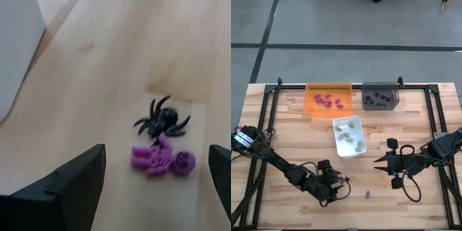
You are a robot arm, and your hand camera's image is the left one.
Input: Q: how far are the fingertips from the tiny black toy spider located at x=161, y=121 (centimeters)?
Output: 2.4
